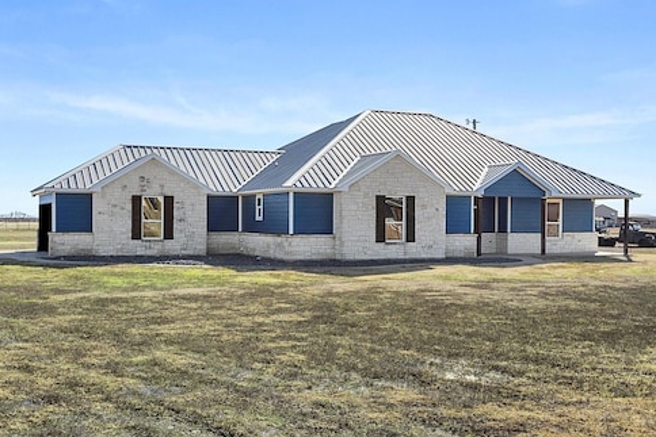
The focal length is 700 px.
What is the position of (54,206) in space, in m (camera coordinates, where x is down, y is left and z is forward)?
(-0.48, 10.76, 27.79)

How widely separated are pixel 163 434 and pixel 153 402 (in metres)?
1.08

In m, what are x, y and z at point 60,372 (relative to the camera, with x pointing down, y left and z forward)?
(1.80, 3.11, 8.14)

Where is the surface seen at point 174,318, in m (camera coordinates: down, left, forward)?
(1.79, 2.75, 12.51)

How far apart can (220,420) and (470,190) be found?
25.1 meters

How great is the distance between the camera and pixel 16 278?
20.1m

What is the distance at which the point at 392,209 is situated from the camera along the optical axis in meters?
27.7

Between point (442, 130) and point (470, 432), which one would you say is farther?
point (442, 130)

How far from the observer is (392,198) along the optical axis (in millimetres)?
27555

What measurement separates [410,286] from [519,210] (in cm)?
1512

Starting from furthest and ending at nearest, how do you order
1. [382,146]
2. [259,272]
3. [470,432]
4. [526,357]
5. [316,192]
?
[382,146], [316,192], [259,272], [526,357], [470,432]

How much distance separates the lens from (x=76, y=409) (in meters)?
6.65

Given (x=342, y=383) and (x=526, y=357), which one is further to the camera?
(x=526, y=357)

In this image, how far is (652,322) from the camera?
12189 millimetres

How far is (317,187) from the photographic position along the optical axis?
26.7 metres

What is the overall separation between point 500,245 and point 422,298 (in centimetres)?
1723

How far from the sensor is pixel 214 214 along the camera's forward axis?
31708 millimetres

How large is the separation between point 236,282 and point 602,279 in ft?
35.3

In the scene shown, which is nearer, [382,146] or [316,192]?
[316,192]

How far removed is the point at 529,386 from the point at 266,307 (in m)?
7.27

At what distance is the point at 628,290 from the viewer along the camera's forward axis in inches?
693

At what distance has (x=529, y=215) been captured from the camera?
1259 inches

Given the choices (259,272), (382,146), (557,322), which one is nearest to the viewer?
(557,322)
